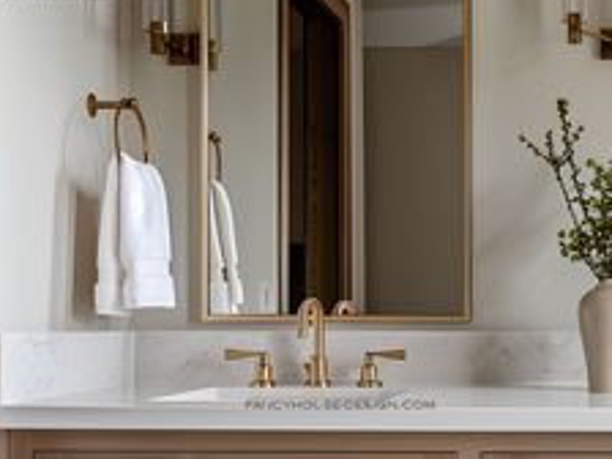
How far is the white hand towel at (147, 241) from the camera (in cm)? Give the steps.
Endpoints: (136, 159), (146, 310)
Actual size ≈ 29.3 cm
Apparent size = √((146 − 136)² + (310 − 159)²) = 151 px
Focal length ≈ 1400 px
Distance = focal length × actual size ÷ apparent size = 1400 × 29.3 ÷ 151 = 271.7 cm
